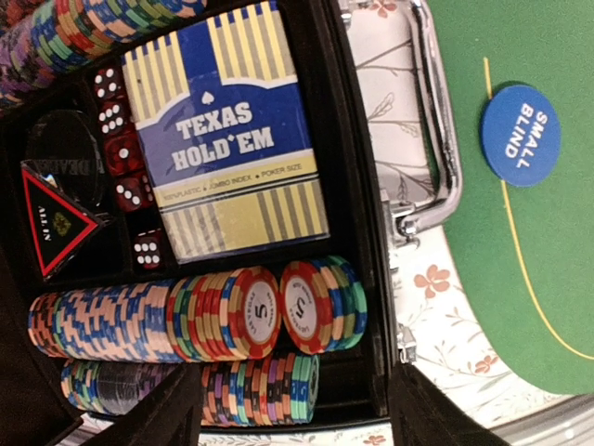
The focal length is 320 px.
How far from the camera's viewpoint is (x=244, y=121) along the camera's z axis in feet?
0.352

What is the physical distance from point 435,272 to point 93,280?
173 millimetres

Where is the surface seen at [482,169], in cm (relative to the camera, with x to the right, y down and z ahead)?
(8.6, -2.3, 12.7)

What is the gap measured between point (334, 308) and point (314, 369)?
4.5 centimetres

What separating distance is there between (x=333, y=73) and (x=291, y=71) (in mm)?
17

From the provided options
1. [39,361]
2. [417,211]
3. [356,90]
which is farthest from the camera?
[39,361]

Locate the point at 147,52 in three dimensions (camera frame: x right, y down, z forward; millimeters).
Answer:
(-56, -63, 100)

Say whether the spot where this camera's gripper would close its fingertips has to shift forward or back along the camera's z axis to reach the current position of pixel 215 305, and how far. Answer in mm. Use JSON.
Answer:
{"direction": "forward", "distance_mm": 21}

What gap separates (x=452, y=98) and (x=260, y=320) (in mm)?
128

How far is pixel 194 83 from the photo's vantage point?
0.340 ft

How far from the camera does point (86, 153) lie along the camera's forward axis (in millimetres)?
130

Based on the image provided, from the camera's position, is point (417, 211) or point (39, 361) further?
point (39, 361)

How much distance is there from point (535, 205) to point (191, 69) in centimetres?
16.9

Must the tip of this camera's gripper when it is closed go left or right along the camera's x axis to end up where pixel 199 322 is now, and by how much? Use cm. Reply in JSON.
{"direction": "left", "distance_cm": 3.7}

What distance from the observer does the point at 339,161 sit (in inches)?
4.04

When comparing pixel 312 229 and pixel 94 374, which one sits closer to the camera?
pixel 312 229

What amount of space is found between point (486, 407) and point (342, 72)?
227 mm

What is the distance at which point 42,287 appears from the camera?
142 millimetres

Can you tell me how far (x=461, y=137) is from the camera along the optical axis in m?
0.125

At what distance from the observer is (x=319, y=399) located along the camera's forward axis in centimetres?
14.7

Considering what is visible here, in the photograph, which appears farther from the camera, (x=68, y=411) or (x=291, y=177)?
(x=68, y=411)

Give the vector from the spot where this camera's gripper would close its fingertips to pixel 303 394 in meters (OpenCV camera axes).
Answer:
(0.003, 0.022, 0.026)

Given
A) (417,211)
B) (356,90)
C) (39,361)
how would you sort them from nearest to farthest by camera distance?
(356,90), (417,211), (39,361)

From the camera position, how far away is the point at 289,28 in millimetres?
96

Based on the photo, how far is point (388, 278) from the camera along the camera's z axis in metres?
0.111

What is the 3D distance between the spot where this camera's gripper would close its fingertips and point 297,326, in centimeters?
3.9

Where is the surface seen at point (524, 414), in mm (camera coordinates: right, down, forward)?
(179, 152, 168)
